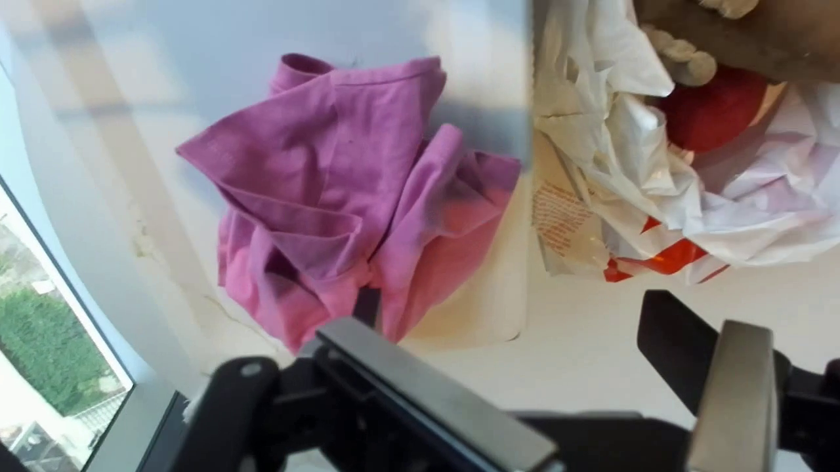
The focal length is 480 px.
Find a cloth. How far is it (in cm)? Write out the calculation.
Location: (369, 204)
Endpoints: (267, 99), (440, 300)
Span in the image = √((440 - 267)² + (300 - 99)²) = 265 px
True span ≈ 15.3 cm
Depth = focal length · true span / span in the image = 480 · 15.3 / 265 = 27.7 cm
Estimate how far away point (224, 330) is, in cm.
38.1
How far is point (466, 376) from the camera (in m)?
0.622
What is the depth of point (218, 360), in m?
0.399
